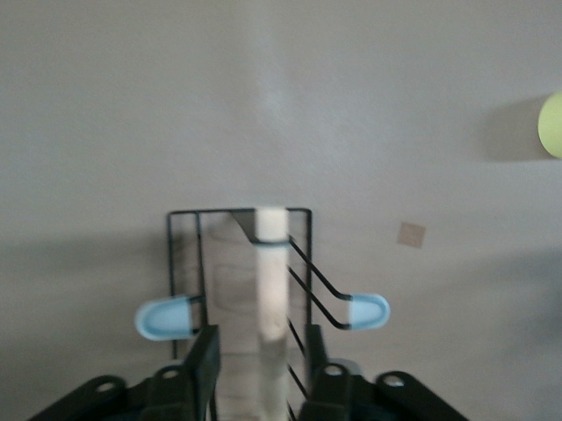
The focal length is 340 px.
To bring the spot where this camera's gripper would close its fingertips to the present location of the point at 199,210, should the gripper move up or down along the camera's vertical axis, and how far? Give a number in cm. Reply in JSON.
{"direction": "up", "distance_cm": 6.5}

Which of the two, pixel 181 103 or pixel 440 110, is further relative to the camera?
pixel 440 110

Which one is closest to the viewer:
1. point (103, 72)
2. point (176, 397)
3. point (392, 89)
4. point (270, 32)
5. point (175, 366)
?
point (176, 397)

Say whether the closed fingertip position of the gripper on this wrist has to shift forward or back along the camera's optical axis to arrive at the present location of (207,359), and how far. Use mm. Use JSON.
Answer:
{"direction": "back", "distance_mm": 29}

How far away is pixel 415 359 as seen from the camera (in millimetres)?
374

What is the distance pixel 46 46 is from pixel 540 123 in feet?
1.610

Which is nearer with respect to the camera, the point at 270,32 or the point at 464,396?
the point at 270,32

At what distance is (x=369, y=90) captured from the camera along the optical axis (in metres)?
0.336

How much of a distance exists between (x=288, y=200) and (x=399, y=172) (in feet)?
0.395

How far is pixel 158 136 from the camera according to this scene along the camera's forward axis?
30.3cm

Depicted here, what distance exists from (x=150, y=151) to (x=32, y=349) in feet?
0.671

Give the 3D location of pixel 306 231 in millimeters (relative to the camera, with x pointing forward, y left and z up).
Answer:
(336, -23, -17)

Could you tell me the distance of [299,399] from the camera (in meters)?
0.354

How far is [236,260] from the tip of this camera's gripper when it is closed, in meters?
0.164

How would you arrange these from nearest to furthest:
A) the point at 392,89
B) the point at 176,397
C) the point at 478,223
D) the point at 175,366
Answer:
the point at 176,397
the point at 175,366
the point at 392,89
the point at 478,223

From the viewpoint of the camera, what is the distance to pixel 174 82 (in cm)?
30.1

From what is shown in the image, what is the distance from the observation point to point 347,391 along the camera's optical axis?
105 millimetres

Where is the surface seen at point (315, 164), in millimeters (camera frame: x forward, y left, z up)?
(332, -31, 49)

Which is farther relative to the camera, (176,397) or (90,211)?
(90,211)

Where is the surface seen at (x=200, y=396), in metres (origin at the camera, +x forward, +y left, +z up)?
(0.123, 0.030, -0.067)

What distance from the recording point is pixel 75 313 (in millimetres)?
303

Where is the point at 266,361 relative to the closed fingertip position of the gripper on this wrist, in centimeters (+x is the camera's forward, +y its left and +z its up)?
(0.8, -0.2, -1.3)

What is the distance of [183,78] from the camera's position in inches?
11.91

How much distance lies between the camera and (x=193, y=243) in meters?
0.316

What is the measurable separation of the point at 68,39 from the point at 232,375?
33.7 centimetres

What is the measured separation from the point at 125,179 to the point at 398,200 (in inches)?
10.43

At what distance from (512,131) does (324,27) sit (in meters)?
0.234
